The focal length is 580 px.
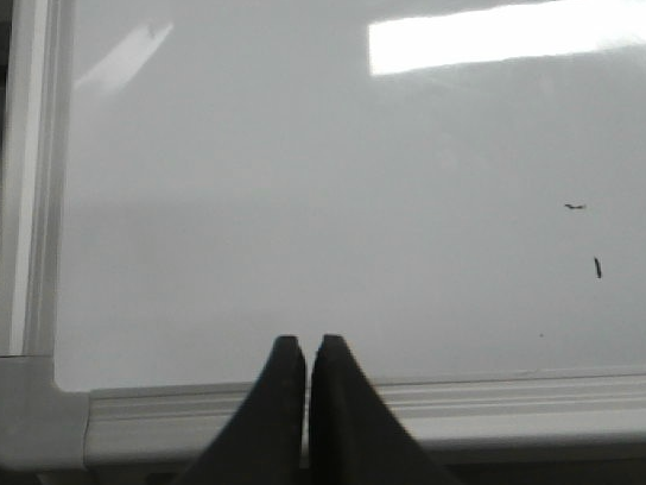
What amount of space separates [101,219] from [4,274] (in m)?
0.031

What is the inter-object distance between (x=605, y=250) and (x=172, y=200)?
5.17 inches

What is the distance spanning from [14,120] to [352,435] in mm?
152

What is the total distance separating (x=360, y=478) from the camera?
0.071m

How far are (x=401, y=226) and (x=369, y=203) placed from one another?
0.012 metres

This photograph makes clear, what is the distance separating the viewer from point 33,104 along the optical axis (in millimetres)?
179

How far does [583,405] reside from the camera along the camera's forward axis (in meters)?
0.169

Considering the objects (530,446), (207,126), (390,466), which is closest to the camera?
(390,466)

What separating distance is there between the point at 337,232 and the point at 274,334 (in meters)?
0.036

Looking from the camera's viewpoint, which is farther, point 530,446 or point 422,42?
point 422,42

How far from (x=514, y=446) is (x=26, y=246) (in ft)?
0.495

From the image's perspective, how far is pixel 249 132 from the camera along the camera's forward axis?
187mm

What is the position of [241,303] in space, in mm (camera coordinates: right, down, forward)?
(-25, 19, 179)

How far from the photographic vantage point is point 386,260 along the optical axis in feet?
0.586

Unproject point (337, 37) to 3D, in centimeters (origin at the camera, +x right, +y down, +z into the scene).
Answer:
(0.5, -6.7, 19.0)

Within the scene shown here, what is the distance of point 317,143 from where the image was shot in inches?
7.28

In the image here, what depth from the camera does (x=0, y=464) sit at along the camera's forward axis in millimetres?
160

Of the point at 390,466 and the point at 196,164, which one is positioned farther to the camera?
the point at 196,164

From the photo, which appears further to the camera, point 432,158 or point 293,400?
point 432,158

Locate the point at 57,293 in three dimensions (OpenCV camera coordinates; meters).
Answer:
(-0.079, 0.015, 0.175)

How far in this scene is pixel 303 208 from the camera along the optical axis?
7.17 inches

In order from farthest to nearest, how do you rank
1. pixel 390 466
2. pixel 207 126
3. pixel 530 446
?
pixel 207 126 → pixel 530 446 → pixel 390 466

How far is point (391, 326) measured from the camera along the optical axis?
176mm
